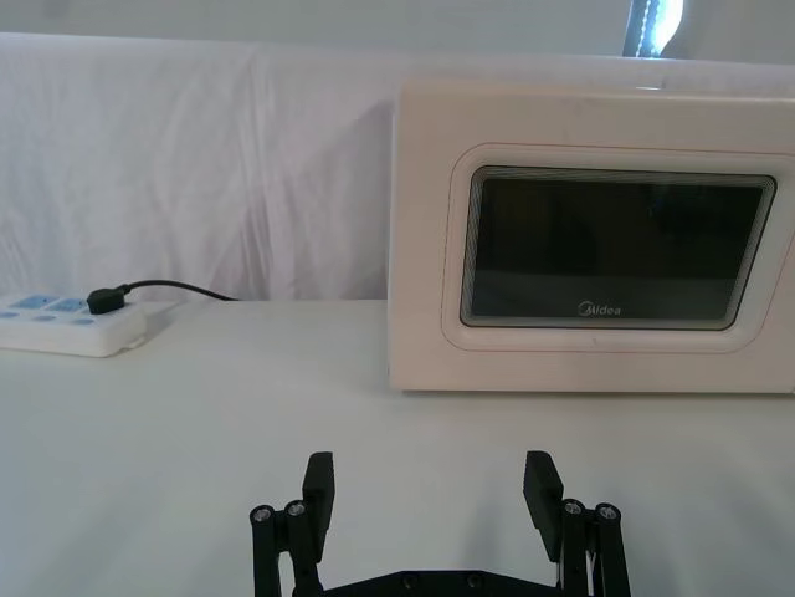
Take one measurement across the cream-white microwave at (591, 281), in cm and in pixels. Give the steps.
Actual span ≈ 24.2 cm
Endpoints: (591, 391), (593, 90)
Span in pixels = sqrt((593 - 591)^2 + (391 - 90)^2) = 301 px
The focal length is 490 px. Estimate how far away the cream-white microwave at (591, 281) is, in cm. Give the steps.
Depth = focal length * actual span / span in pixels = 490 * 24.2 / 301 = 39.4 cm
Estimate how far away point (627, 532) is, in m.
0.29
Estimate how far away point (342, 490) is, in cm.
31.9
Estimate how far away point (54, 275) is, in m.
0.64
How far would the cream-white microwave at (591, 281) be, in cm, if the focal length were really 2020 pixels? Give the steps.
Depth = focal length * actual span / span in pixels = 2020 * 24.2 / 301 = 162.4 cm
